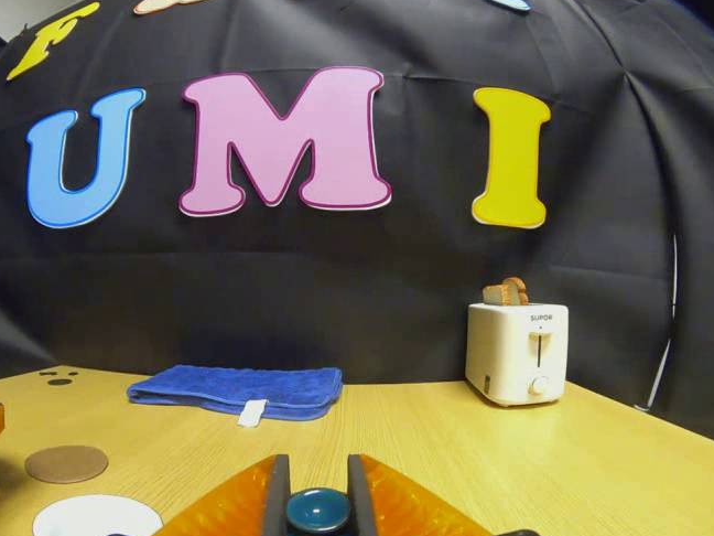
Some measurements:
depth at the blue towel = 53.5 centimeters.
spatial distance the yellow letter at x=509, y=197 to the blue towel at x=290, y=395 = 54.6 centimeters.
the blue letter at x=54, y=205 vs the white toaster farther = The blue letter.
